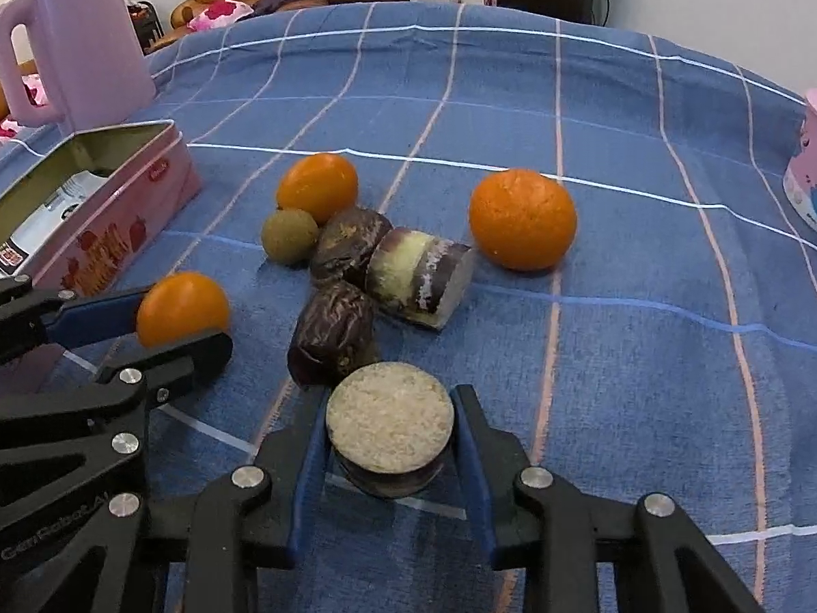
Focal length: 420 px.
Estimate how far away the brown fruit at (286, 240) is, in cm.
18.5
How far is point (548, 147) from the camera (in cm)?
24.5
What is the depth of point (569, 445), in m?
0.119
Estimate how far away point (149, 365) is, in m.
0.116
